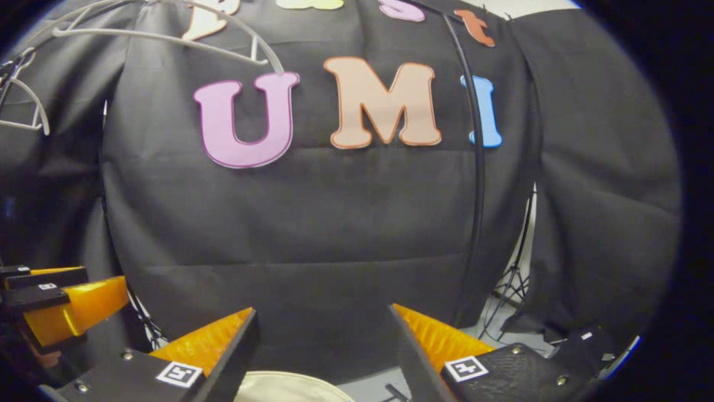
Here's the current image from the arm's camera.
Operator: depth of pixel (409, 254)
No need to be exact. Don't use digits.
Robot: seven hundred fourteen millimetres
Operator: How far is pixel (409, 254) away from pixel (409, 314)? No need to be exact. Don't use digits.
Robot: six hundred six millimetres
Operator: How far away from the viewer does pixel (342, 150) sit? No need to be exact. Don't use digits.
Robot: six hundred thirty-nine millimetres
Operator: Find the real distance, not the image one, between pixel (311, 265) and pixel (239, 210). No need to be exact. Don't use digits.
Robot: two hundred sixty-one millimetres
